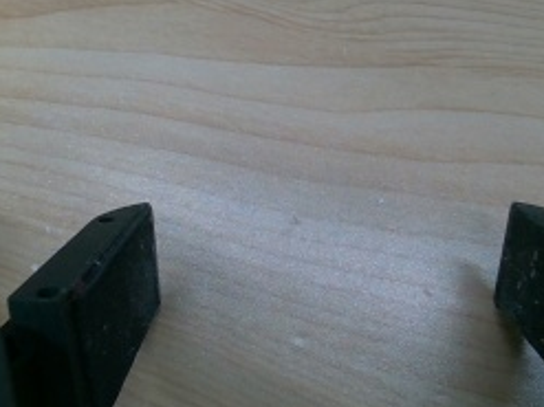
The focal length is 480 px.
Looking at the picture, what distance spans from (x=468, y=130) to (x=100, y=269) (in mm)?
98

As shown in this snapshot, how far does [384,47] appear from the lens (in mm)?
140

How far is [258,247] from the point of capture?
110mm

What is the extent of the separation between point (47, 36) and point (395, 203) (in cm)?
11.3

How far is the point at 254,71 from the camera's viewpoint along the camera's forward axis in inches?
5.36

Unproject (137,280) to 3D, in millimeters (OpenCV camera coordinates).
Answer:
(-24, 14, 85)

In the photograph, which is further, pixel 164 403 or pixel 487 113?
pixel 487 113

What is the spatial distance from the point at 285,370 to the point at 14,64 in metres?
0.115

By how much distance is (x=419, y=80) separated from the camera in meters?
0.133

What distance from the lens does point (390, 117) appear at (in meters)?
0.127

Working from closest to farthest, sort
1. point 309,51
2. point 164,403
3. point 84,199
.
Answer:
point 164,403 → point 84,199 → point 309,51

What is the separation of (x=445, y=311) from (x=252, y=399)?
0.045m

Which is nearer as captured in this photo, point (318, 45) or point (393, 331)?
point (393, 331)

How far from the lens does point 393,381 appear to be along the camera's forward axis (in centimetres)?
9.5

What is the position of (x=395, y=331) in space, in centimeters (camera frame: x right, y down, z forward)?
(2.6, 2.7, 10.0)

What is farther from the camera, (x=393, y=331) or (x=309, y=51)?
(x=309, y=51)

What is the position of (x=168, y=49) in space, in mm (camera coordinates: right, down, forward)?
(-30, -45, 142)

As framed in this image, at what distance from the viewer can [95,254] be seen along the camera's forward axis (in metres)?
0.074

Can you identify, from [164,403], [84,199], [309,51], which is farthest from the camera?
[309,51]

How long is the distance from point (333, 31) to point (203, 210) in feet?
0.226

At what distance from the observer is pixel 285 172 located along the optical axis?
12.0 cm

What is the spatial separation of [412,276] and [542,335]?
0.105 ft

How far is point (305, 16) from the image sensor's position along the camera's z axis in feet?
0.481
